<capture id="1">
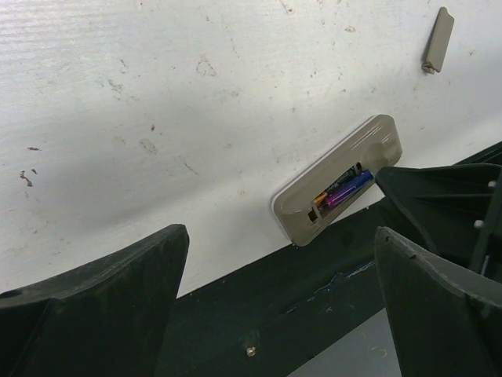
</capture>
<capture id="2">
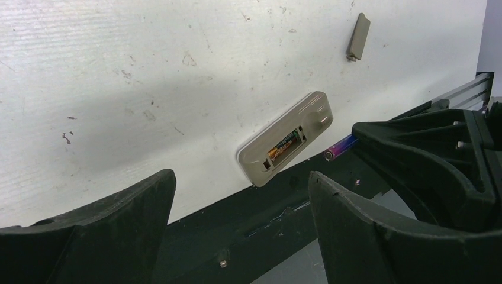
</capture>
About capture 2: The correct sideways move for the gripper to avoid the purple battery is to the left.
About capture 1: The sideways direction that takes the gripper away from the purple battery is left.
